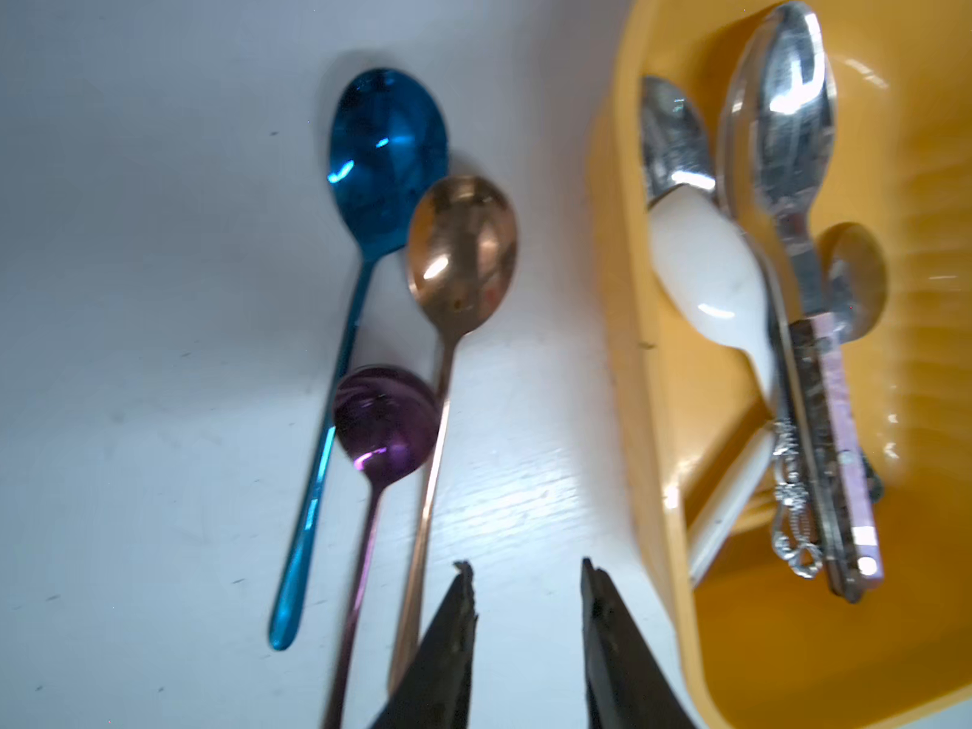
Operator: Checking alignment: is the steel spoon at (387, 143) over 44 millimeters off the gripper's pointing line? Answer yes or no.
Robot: Yes
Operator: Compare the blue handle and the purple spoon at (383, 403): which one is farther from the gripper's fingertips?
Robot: The blue handle
